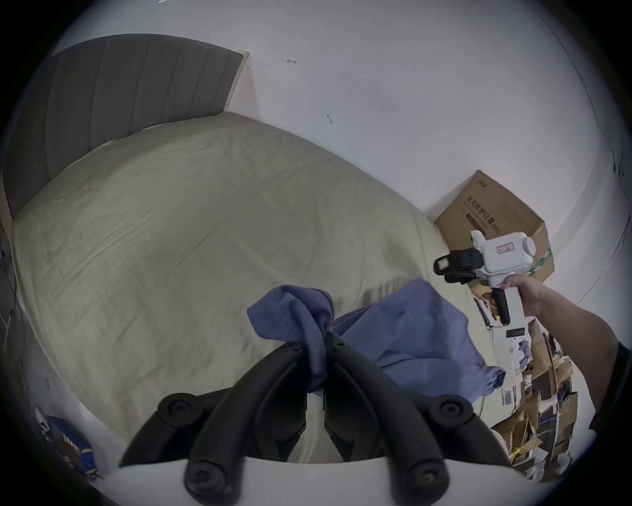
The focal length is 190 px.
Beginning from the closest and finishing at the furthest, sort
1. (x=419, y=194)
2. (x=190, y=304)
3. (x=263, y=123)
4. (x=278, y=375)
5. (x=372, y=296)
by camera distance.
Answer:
(x=278, y=375) → (x=190, y=304) → (x=372, y=296) → (x=263, y=123) → (x=419, y=194)

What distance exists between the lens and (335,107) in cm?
77.7

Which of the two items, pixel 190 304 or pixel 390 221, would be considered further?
pixel 390 221

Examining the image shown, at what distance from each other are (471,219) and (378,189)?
0.585 metres

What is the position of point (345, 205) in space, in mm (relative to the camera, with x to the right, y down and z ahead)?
(82, -138, 522)

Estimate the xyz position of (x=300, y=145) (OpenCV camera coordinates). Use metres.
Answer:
(-0.075, -0.495, 0.763)

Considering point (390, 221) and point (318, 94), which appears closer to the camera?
point (390, 221)

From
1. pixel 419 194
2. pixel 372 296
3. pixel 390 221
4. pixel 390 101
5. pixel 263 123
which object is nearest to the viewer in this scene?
pixel 372 296

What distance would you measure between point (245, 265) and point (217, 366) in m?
0.138

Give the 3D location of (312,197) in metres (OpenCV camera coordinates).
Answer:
(-0.009, -0.144, 0.463)

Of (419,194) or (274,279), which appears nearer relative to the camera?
(274,279)

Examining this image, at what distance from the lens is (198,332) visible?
0.531 feet

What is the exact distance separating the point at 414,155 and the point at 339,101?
0.506 meters

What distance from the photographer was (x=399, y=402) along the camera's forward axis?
0.046 meters

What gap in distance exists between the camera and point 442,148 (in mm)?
800

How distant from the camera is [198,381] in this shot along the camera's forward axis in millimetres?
130

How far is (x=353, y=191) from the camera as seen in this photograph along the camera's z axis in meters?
0.639

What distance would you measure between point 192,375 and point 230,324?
0.072 m

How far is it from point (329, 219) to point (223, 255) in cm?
25.9

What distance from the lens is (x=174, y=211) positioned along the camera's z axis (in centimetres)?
24.1

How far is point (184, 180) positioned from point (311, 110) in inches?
32.62

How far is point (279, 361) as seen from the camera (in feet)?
0.251

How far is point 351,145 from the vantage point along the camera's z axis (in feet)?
2.965
